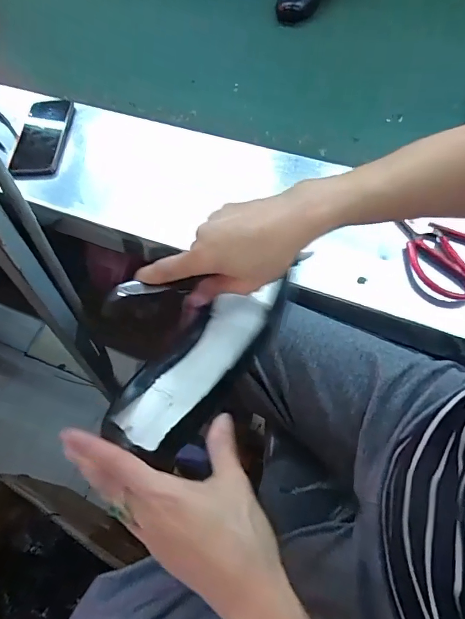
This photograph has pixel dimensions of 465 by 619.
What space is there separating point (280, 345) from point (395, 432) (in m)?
0.15

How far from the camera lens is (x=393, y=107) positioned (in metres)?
1.11

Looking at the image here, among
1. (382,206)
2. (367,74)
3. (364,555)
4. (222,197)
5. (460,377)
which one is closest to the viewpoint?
(382,206)

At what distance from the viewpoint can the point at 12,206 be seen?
1.468 feet

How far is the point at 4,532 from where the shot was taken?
889 mm

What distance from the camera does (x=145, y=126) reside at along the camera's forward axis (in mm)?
694

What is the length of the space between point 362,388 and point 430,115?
3.053ft

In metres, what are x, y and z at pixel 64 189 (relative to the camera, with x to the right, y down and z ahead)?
(-0.261, -0.188, 0.626)

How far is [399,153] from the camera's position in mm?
321

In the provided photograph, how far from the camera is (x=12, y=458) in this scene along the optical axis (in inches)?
43.84

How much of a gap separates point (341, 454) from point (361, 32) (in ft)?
3.18

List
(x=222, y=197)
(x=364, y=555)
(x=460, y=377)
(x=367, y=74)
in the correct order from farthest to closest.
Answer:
(x=367, y=74) > (x=222, y=197) > (x=460, y=377) > (x=364, y=555)

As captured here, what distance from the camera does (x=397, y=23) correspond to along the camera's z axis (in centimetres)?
97.5

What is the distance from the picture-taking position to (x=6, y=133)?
27.01 inches

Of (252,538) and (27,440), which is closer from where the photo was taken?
(252,538)

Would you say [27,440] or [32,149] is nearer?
[32,149]

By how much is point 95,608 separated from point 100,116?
69.9 cm

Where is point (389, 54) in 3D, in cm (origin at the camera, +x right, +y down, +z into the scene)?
(38.1, -62.7, 102.4)

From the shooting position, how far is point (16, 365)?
1.29 meters

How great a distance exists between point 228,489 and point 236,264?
15.4cm

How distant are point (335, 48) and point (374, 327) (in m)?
0.81

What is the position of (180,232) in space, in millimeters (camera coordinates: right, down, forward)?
(-80, -119, 637)

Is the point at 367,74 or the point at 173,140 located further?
the point at 367,74
